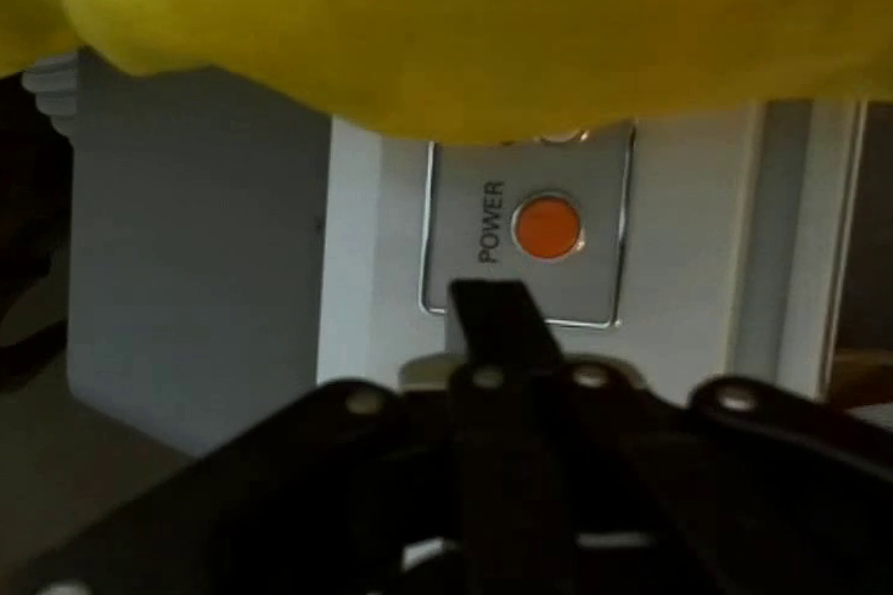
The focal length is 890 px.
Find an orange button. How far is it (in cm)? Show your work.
Pixel: (546, 228)
Edge pixels: (512, 227), (582, 227)
Size in the image = 582 - 512 = 70 px
Real size ≈ 1.6 cm
Distance = focal length × real size / size in the image = 890 × 1.6 / 70 = 20.3 cm
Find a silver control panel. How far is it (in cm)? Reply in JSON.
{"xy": [595, 278], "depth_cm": 21.6}
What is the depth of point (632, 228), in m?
0.214
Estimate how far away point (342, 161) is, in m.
0.224
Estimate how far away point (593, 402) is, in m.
0.122
